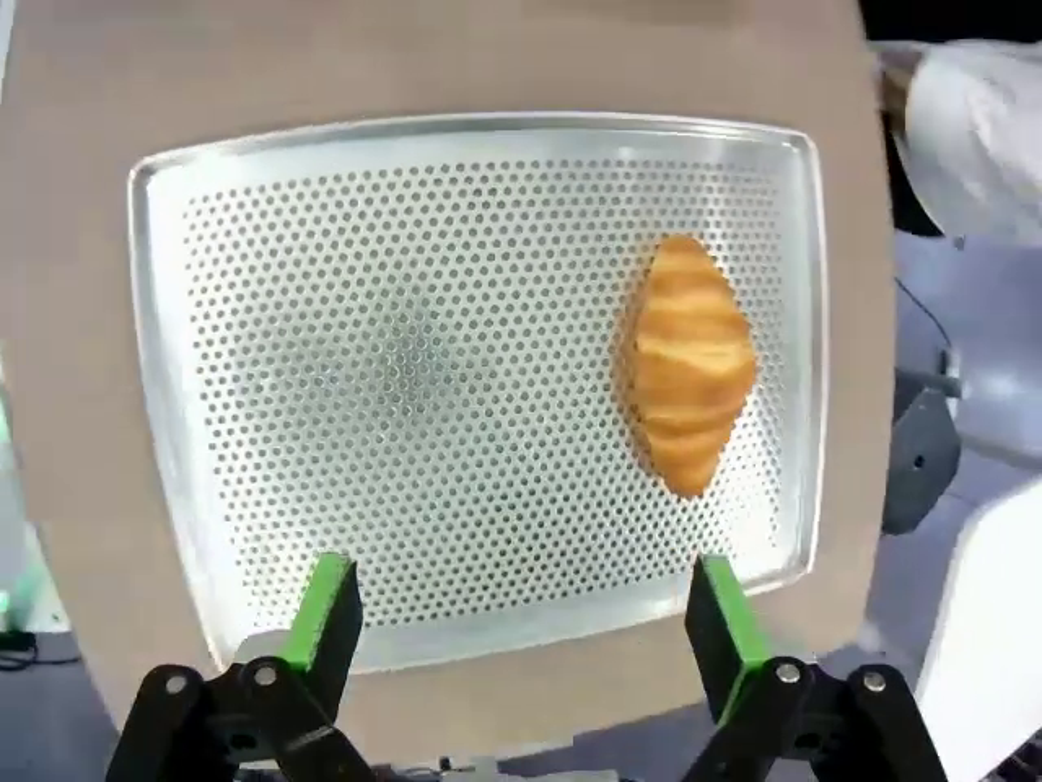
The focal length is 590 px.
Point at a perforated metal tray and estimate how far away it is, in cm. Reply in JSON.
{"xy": [407, 357], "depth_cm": 30.8}
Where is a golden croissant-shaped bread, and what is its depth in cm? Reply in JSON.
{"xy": [692, 360], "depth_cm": 29.3}
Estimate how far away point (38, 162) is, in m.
0.240
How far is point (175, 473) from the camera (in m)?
0.287
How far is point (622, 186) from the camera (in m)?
0.317
